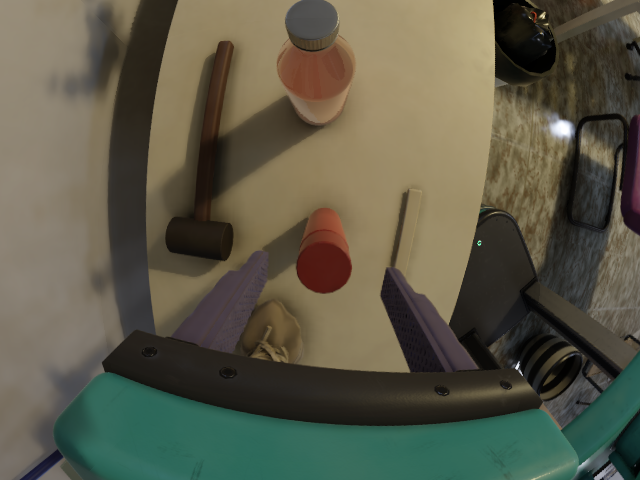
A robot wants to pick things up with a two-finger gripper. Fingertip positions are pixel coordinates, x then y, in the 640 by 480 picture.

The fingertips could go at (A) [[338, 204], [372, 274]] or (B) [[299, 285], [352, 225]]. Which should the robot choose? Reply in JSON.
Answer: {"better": "B", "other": "slips"}

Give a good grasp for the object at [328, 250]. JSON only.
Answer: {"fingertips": [[287, 255], [360, 256]]}

